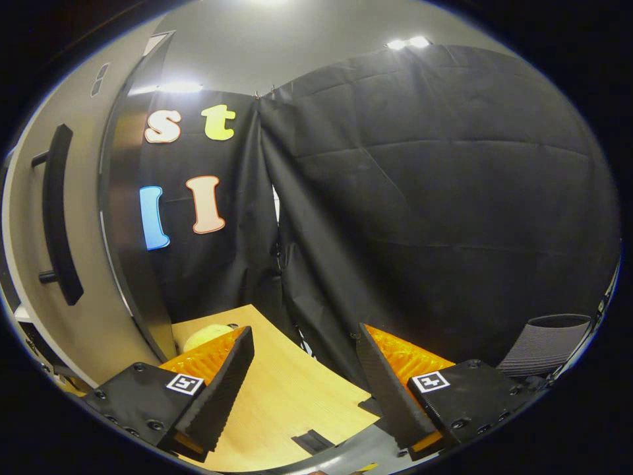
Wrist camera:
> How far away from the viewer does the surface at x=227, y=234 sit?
97.2 centimetres.
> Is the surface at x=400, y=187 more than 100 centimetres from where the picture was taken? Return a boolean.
False
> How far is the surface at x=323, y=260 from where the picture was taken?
83.2 centimetres.
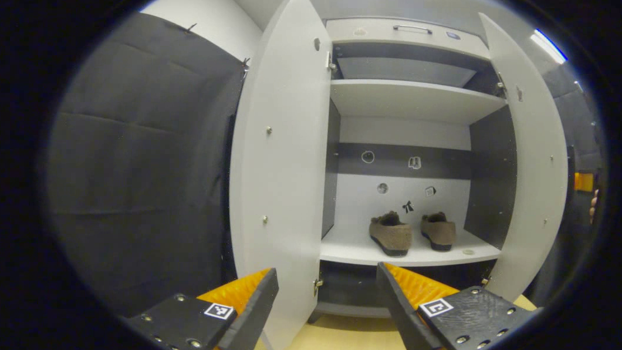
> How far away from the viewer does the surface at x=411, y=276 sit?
10.4 centimetres.
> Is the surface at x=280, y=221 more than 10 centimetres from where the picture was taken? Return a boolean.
True
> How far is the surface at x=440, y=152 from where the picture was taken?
53.9 centimetres.
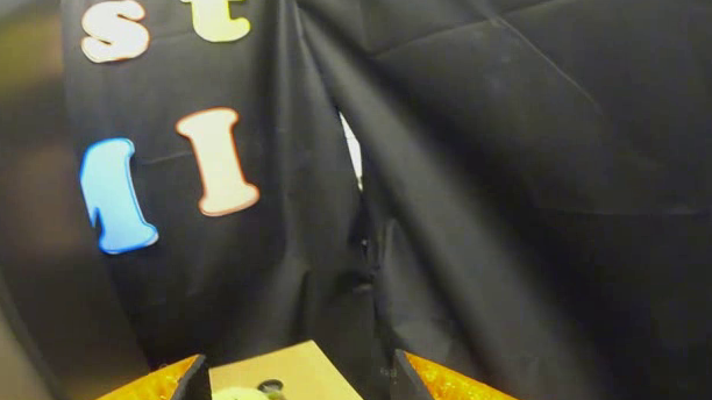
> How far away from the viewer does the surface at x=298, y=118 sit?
98.7 centimetres.
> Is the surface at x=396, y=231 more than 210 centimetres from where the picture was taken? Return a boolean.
False
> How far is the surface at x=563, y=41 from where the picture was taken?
46.5 centimetres.
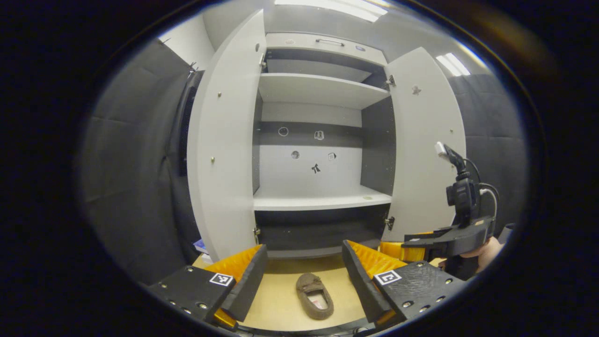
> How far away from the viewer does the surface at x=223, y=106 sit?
17.6 centimetres.
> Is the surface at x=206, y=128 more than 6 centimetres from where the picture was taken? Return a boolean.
True
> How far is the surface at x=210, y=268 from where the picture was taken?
7.8 centimetres.
